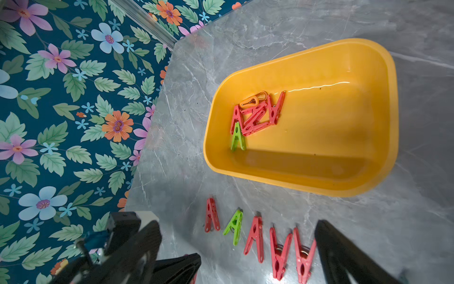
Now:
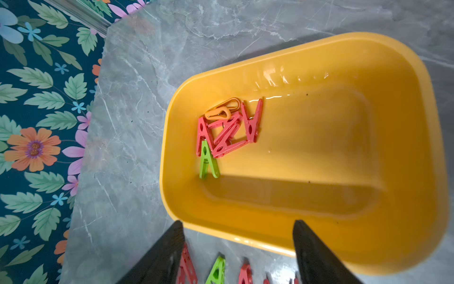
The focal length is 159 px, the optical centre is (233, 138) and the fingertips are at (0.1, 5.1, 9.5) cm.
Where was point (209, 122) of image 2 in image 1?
[242, 109]
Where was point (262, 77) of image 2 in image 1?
[284, 74]
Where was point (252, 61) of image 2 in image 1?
[276, 61]
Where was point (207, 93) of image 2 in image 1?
[243, 87]
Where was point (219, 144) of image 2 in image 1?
[248, 125]
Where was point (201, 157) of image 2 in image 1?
[233, 135]
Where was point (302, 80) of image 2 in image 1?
[316, 77]
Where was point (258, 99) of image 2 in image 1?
[281, 92]
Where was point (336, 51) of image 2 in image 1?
[339, 52]
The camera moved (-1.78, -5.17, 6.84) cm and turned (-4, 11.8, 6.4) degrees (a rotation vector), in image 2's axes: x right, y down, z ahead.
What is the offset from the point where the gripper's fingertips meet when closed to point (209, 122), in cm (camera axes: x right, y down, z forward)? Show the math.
Same point in image 1: (242, 109)
Lens distortion: small, but non-square pixels can throw off triangulation
Depth: about 25.1 cm
Right of the camera = (x - centre x) * depth / focal length = (209 - 233) * 25.1 / 159 = -3.8 cm
Down from the camera = (y - centre y) * depth / focal length = (122 - 138) * 25.1 / 159 = -2.5 cm
From the fingertips = (right, down, depth) - fingertips = (-3.8, -2.5, 25.1) - (0.1, 5.1, 9.5) = (-3.9, -7.6, 15.6) cm
Between the fingers? no
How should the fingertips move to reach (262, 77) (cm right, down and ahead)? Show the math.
Same point in image 1: (284, 74)
Lens distortion: small
Without the rotation = (284, 74) rotated by (4, -11.8, -6.4) degrees = (243, 60)
Shift in x = 243 - 262 = -19 px
Pixels from centre = 243 - 233 = 10 px
Depth = (focal length * move right - pixels from centre * move ahead) / shift = (159 * (-1.78) - 10 * 6.84) / (-19) = (-283.02 - 68.4) / (-19) = -351.42 / (-19) = 18.5 cm
Right of the camera: about 3.4 cm
Down from the camera: about -6.6 cm
From the fingertips = (right, down, depth) - fingertips = (3.4, -6.6, 18.5) - (0.1, 5.1, 9.5) = (3.3, -11.7, 9.0) cm
Between the fingers? no
